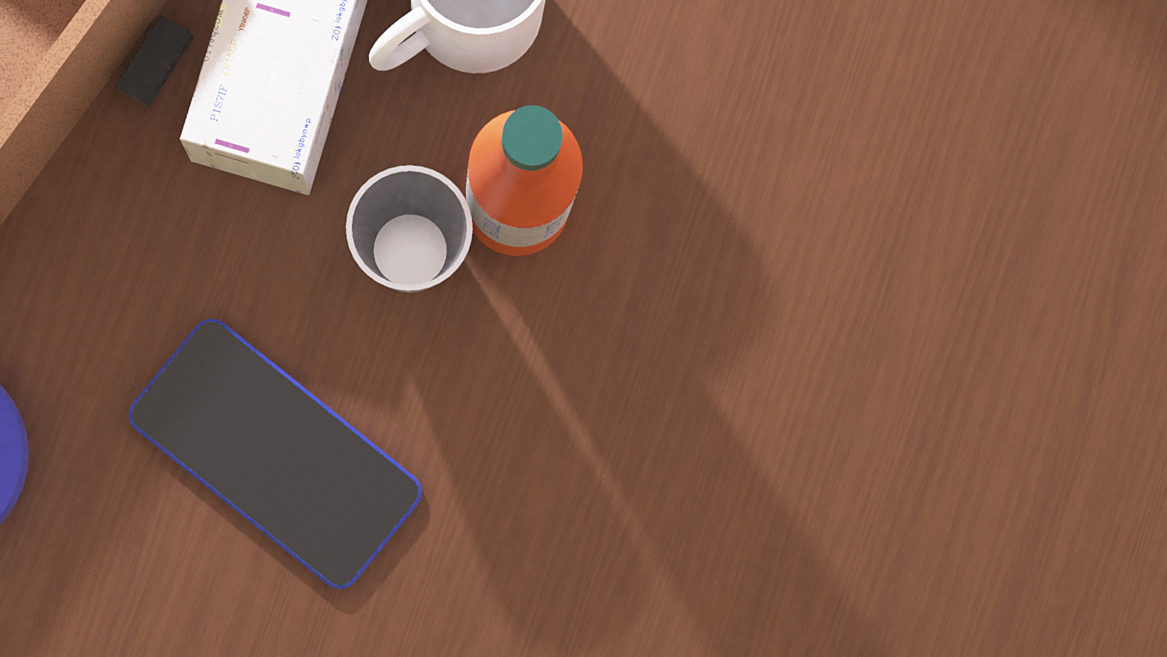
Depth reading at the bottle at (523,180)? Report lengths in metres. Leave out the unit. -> 1.43
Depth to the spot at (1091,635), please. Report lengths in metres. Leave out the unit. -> 1.61
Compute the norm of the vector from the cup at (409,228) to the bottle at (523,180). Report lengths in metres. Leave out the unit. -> 0.19
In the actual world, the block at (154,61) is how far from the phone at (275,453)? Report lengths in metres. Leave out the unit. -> 0.23
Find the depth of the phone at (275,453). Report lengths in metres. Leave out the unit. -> 1.59
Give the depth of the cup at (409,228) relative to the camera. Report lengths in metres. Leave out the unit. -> 1.61
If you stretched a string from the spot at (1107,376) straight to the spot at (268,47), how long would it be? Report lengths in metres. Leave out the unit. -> 0.52
